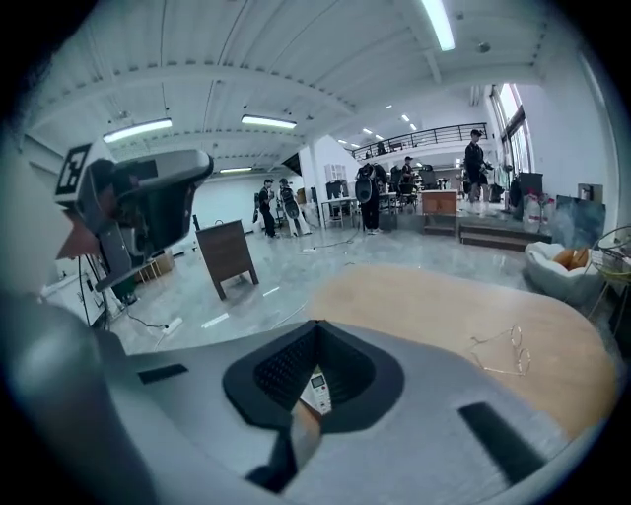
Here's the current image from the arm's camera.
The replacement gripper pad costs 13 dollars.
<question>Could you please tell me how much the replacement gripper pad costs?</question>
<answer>The replacement gripper pad costs 13 dollars.</answer>
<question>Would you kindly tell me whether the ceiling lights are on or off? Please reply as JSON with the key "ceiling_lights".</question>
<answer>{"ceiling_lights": "on"}</answer>
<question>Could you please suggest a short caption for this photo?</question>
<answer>Gripper's view of a busy workshop</answer>
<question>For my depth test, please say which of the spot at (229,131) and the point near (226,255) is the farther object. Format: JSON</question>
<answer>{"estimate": "spot at (229,131)"}</answer>
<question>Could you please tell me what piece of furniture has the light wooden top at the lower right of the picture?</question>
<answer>A table</answer>
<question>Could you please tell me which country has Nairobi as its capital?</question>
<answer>Kenya</answer>
